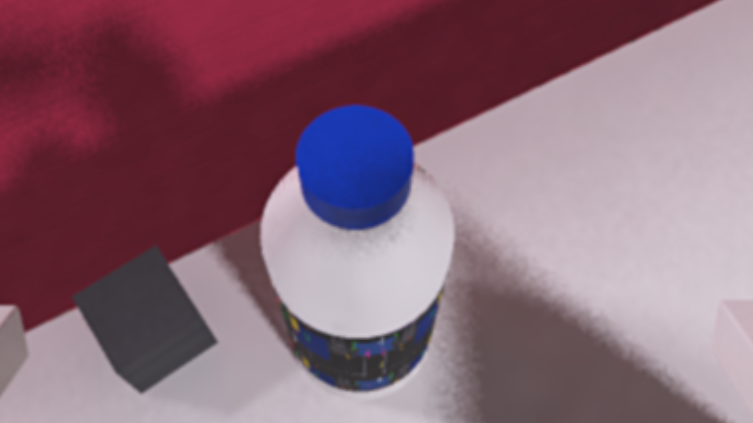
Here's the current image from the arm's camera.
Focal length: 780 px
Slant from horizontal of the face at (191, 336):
89 deg
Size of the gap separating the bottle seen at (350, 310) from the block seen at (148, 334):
3.1 cm
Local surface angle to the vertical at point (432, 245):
29 deg
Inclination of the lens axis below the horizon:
65 deg
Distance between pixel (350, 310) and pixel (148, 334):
10.8 cm
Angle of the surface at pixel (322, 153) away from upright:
90 deg
